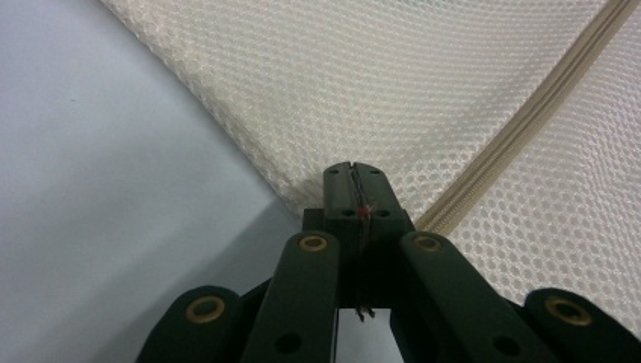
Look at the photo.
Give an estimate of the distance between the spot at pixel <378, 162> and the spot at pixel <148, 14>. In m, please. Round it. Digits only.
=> 0.10
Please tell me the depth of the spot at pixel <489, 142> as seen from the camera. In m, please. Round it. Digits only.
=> 0.13
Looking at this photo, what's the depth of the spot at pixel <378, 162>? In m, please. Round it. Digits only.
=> 0.12
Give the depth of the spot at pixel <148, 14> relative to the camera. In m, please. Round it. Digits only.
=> 0.11
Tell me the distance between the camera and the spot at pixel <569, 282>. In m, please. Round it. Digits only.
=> 0.11
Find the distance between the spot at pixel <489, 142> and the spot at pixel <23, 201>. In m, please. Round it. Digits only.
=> 0.16
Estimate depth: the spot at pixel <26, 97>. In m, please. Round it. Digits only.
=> 0.10
